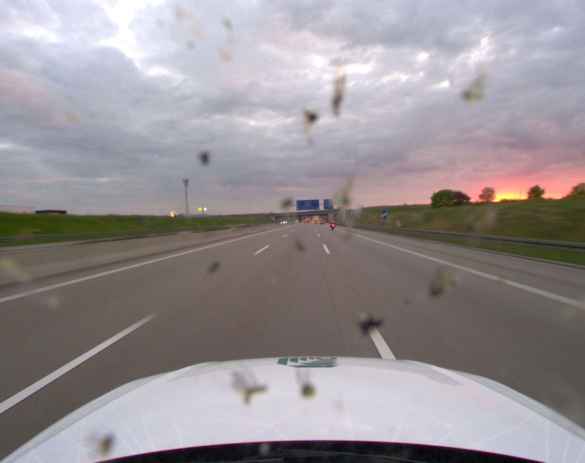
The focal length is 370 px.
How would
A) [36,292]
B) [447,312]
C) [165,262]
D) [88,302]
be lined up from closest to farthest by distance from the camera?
[447,312]
[88,302]
[36,292]
[165,262]

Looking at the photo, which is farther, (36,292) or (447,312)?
(36,292)

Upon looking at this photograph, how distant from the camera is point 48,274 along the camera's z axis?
34.7 feet

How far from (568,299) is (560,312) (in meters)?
1.27

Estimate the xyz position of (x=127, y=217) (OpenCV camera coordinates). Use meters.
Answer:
(-29.19, -2.60, 65.92)

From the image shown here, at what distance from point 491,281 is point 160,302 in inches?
290

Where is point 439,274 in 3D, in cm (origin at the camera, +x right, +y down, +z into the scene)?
(397, 115, 978)

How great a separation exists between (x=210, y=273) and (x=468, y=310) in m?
7.19

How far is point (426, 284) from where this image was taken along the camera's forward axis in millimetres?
8571

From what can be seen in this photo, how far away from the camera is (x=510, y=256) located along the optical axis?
1402cm

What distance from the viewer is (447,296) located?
23.4ft

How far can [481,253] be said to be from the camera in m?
15.4

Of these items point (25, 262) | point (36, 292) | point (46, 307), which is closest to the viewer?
point (46, 307)

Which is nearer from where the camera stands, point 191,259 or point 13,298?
point 13,298

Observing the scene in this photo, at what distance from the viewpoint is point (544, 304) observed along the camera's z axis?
631 centimetres

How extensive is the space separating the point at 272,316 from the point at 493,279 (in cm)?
599

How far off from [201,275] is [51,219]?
44593mm

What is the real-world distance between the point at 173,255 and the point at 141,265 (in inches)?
145

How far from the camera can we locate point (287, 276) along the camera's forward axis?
10.0 m

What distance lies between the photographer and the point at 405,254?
50.7 feet

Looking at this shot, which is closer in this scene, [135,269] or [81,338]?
[81,338]

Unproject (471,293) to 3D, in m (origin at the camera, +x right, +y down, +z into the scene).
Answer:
(3.61, 1.22, 7.29)

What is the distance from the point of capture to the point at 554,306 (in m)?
6.12
